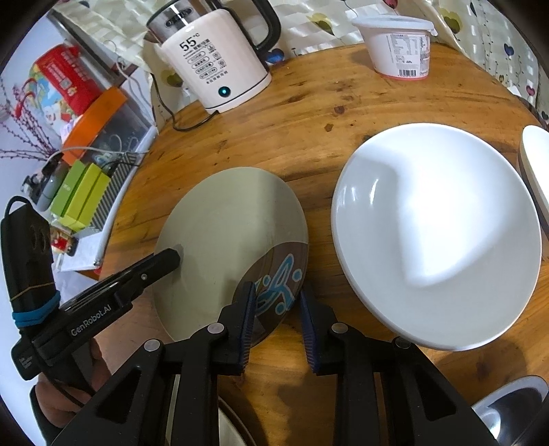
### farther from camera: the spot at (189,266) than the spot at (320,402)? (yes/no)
yes

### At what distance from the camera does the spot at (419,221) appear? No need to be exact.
about 10 centimeters

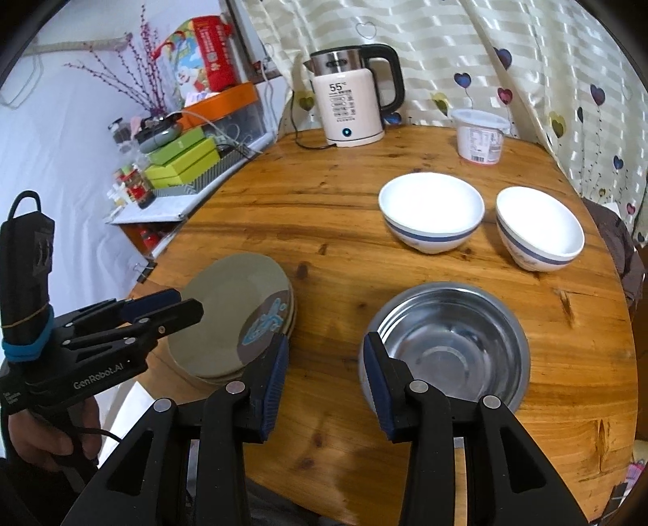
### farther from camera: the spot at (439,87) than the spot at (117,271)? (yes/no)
no

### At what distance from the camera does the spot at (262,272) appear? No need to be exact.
about 26 centimeters

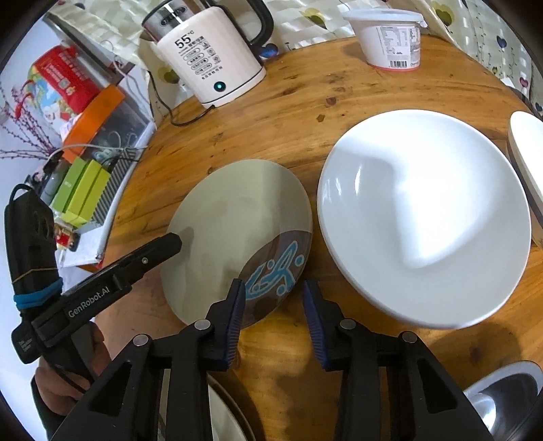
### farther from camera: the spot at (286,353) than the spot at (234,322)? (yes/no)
yes

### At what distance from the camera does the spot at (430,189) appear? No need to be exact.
about 10 centimeters

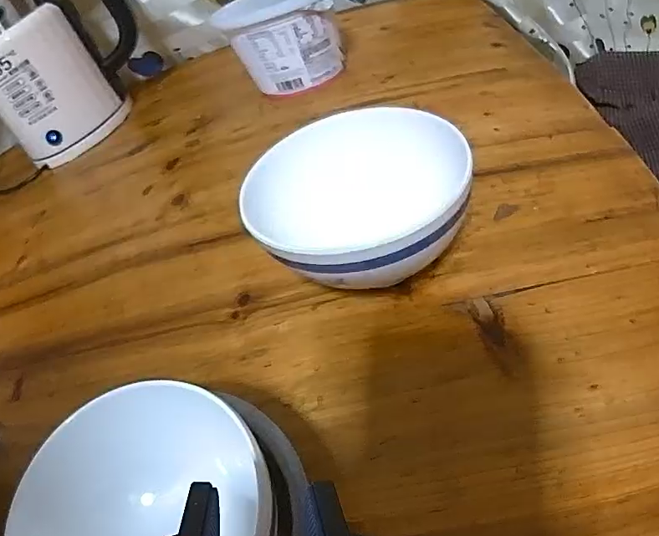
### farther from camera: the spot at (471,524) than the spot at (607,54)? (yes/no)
no

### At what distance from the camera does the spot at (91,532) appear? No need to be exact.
about 15 centimeters

